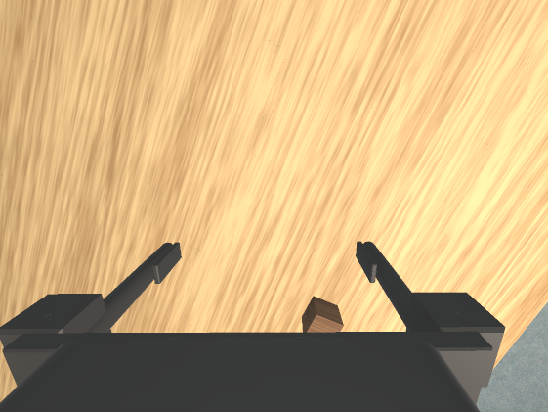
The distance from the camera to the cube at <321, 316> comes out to 28.3 cm.
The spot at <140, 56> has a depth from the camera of 25.5 cm.
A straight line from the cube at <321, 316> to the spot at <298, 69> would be 27.3 cm long.
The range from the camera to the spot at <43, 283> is 33.4 cm.
